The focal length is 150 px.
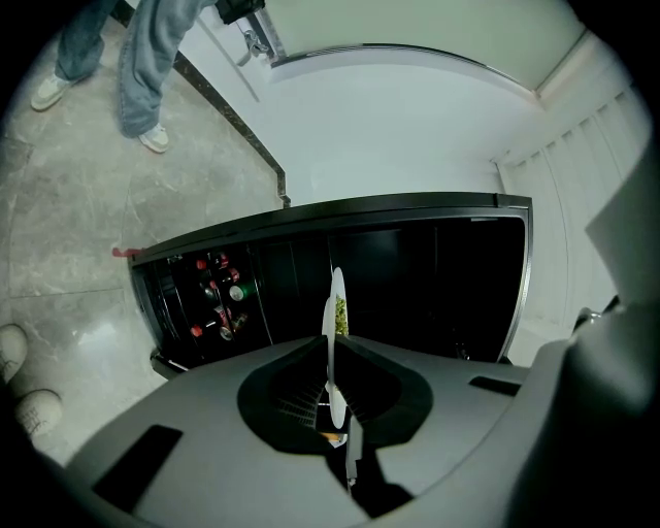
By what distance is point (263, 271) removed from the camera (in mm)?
519

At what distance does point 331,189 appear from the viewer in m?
1.518

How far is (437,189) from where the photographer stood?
1.338 meters

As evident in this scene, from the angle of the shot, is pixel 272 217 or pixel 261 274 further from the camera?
pixel 261 274

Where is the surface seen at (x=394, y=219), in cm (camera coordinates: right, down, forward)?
(7.7, -5.1, 17.4)

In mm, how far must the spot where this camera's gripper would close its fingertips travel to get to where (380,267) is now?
399

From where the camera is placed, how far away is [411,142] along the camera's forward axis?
1121 millimetres

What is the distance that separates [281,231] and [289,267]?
0.319 metres

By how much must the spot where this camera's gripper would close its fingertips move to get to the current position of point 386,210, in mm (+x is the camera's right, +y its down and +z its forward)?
(58, -113, 62)

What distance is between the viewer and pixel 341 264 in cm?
48.9

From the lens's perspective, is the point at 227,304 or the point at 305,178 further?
the point at 305,178

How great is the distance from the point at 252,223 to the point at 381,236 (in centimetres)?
37.1

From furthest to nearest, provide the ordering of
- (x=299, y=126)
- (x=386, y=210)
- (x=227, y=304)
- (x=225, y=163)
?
1. (x=299, y=126)
2. (x=225, y=163)
3. (x=227, y=304)
4. (x=386, y=210)

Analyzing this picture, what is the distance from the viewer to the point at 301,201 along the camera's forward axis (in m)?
1.582

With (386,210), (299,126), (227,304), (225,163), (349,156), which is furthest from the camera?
(349,156)

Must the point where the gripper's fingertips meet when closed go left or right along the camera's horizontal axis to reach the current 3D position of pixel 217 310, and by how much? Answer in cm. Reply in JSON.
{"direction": "left", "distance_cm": 33.7}

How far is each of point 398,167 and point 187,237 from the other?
1750mm

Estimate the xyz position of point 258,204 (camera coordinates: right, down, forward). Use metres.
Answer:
(-0.585, -0.471, 1.177)

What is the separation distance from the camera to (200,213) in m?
0.632

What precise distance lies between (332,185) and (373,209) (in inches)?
59.95

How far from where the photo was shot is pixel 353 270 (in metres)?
0.489

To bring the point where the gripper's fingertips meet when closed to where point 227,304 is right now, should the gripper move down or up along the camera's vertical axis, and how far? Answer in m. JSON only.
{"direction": "down", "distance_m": 0.087}

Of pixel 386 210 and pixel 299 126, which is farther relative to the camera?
pixel 299 126

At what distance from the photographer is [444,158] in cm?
124.5

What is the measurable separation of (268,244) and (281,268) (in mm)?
88

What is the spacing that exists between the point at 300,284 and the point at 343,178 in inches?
53.63

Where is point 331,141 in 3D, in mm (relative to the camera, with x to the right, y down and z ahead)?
(18, -1034, 1147)
